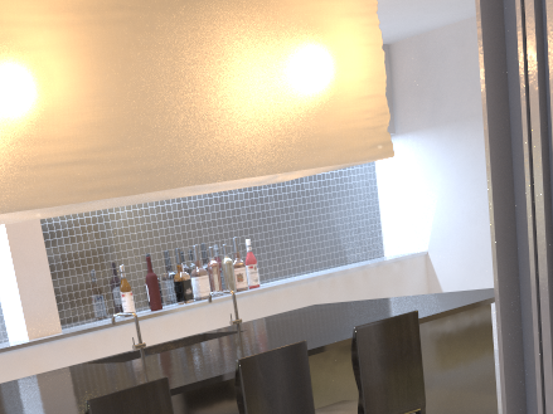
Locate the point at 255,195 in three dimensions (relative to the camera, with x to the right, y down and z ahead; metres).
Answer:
(-0.08, -0.03, 4.30)

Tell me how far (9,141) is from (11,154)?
24 mm

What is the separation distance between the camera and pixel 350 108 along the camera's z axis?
2972 millimetres

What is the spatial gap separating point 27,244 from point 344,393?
1309mm

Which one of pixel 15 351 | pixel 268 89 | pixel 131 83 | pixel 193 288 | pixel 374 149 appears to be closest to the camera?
pixel 131 83

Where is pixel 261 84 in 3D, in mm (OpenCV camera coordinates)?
(-42, -268, 2757)

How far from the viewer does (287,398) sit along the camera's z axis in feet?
6.67

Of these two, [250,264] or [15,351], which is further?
[250,264]

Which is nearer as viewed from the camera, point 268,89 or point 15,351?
point 268,89

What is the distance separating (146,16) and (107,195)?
1.29 feet

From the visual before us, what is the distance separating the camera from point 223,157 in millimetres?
2647

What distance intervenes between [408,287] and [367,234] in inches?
12.2

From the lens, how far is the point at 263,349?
2.44m

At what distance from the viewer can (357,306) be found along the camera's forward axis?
3157mm

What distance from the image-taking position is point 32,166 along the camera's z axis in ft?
7.47

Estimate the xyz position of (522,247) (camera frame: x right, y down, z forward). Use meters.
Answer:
(0.47, 0.09, 2.17)

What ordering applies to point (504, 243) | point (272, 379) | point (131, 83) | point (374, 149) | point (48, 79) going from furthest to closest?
point (374, 149)
point (131, 83)
point (48, 79)
point (504, 243)
point (272, 379)

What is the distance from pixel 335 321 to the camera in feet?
9.23

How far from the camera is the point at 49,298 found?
11.3ft

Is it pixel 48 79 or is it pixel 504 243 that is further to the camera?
pixel 48 79

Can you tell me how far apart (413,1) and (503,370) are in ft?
6.49

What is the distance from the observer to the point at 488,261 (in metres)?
4.45

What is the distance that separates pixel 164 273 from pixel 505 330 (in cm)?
200
